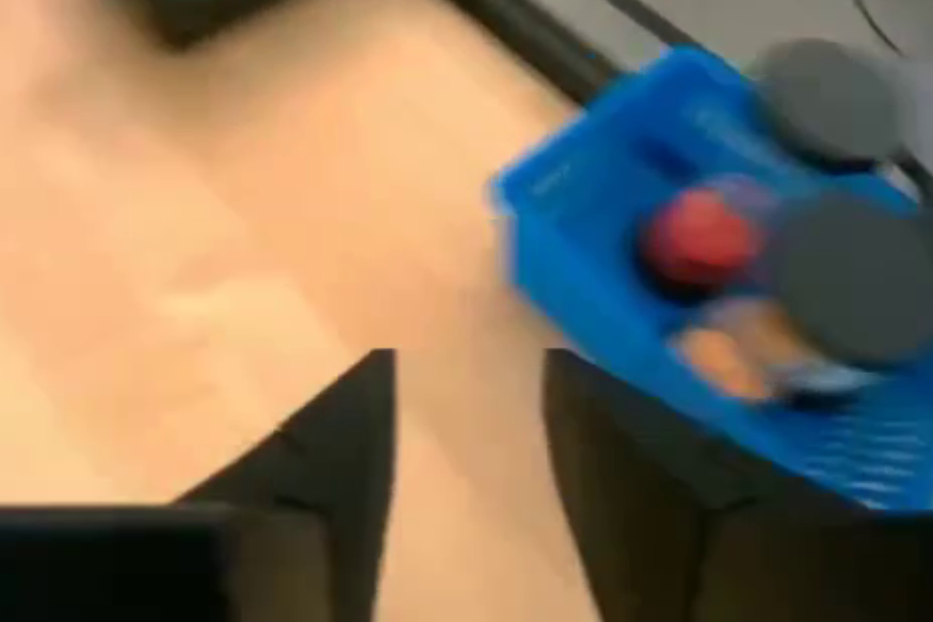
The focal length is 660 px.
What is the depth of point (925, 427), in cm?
20.3
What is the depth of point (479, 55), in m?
0.321
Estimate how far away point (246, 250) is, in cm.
26.0
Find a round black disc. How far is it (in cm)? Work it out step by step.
Location: (859, 280)
Endpoints: (817, 198), (899, 362)
Size in the image = sqrt((899 - 817)^2 + (362 - 198)^2) = 183 px
Physical size ≈ 5.0 cm
Distance from the camera = focal length * physical size / size in the image = 660 * 5.0 / 183 = 18.0 cm
